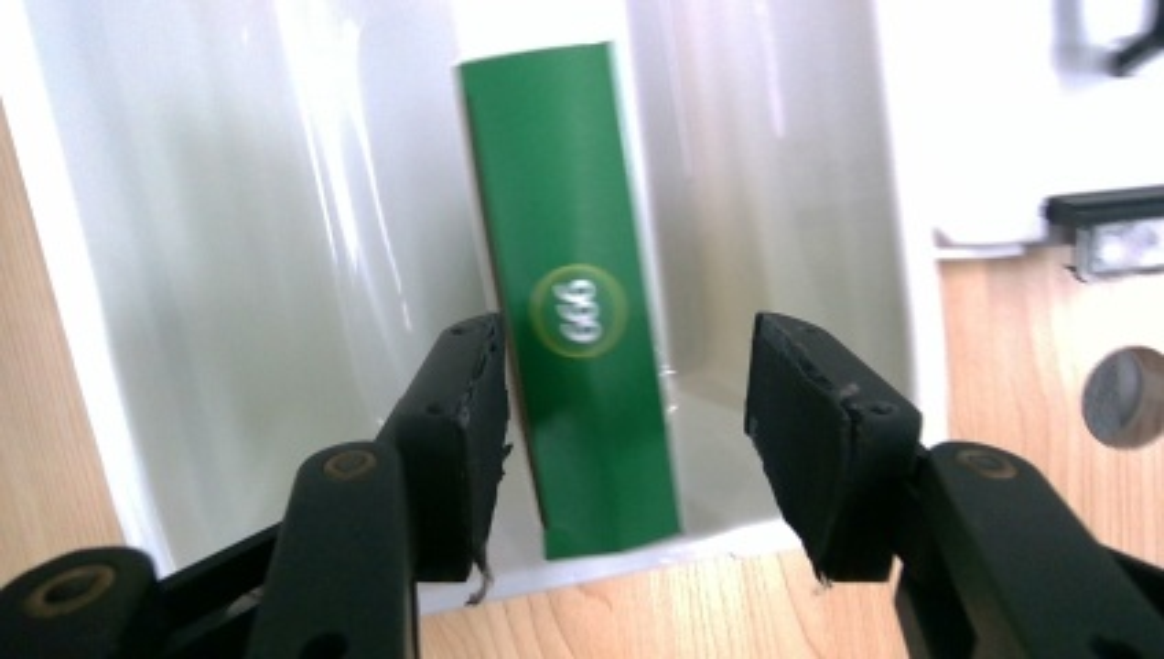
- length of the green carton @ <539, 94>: 10.0 cm
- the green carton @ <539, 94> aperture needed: 2.8 cm
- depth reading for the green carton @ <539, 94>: 11.0 cm
